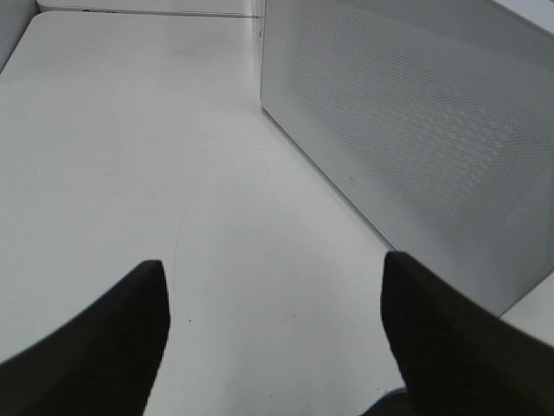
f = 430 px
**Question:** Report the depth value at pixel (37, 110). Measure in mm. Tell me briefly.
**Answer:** Close to 554 millimetres.

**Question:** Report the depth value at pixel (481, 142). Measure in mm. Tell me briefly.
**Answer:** Close to 284 millimetres.

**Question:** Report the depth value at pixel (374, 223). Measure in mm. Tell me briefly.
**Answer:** Close to 438 millimetres.

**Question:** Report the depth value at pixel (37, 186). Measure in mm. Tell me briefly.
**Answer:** Close to 472 millimetres.

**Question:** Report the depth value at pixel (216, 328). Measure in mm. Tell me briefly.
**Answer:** Close to 374 millimetres.

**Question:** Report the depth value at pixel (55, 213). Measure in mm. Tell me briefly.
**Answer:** Close to 449 millimetres.

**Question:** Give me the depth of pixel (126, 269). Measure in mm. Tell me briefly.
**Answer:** 409 millimetres, roughly.

